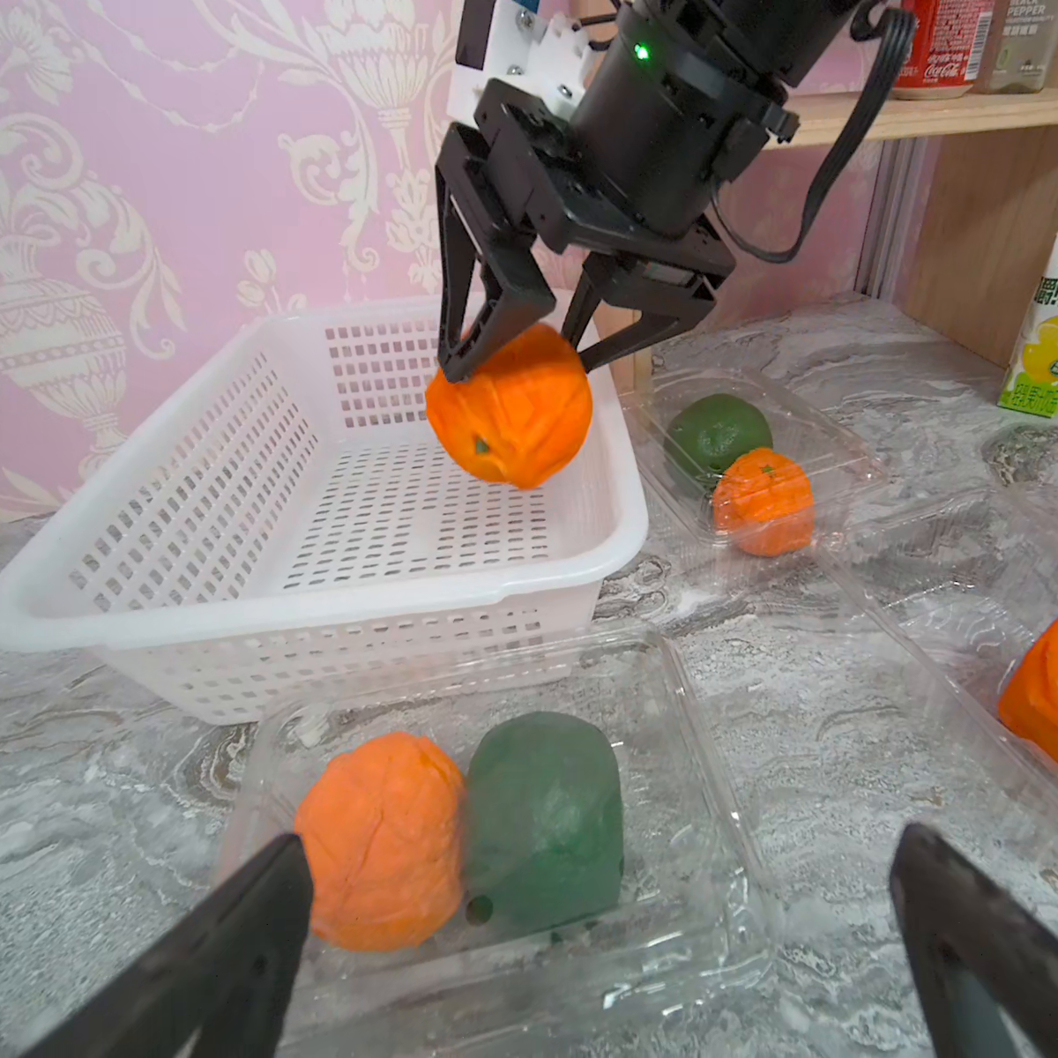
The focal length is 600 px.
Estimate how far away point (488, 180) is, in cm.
20.8
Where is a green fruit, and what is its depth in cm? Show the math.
Position in the image: (718, 428)
Edge pixels: (672, 469), (755, 408)
Apparent size = √((755 − 672)² + (469 − 408)²) = 103 px
True size ≈ 6.9 cm
Distance from the camera = focal length × true size ÷ apparent size = 600 × 6.9 ÷ 103 = 40.2 cm
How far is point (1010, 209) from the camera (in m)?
0.55
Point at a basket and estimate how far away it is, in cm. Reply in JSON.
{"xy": [278, 545], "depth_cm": 40.7}
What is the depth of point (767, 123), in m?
0.19
